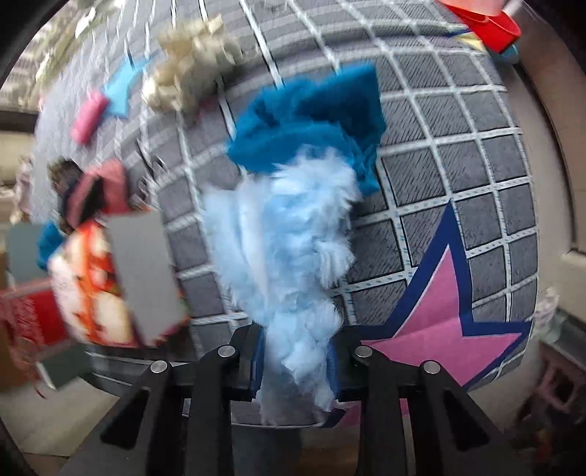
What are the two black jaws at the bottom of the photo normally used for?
Gripping and picking things up

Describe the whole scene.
A black gripper reaches in from the bottom of the view towards a light blue fluffy item, with a bunched teal item behind it. They are on a dark grey surface with a pale grid pattern and a pink star edged in dark blue. Several other small, colourful items are on the left, many of them blurry.

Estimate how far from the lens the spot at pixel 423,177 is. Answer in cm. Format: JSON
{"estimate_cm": 13.0}

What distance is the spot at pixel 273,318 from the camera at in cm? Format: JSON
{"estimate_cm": 10.1}

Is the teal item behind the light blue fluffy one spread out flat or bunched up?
Bunched up

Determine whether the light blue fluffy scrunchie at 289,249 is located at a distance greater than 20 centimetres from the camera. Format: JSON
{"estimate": false}

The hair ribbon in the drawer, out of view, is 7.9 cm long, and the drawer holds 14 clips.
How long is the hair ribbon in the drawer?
7.9 cm

